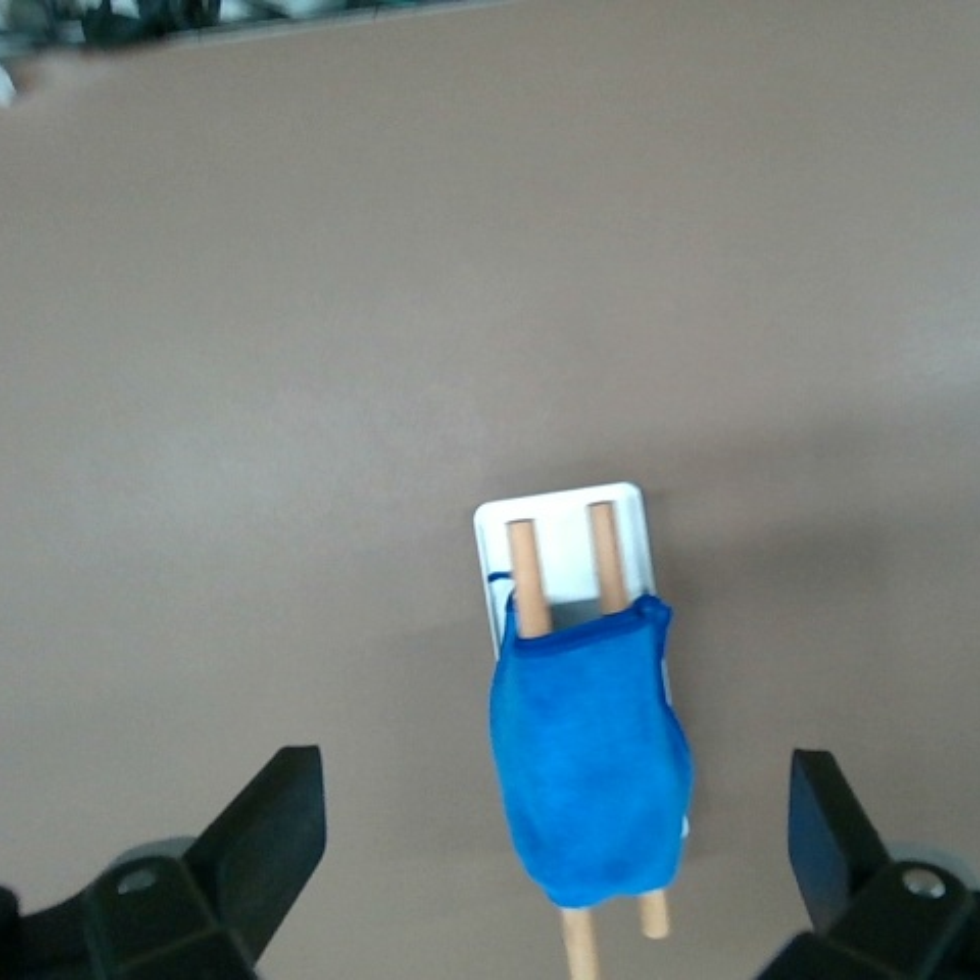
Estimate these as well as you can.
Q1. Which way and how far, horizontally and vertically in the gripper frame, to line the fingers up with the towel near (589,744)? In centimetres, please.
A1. right 0.1 cm and down 8.0 cm

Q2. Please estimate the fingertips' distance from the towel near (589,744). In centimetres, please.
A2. 23.8 cm

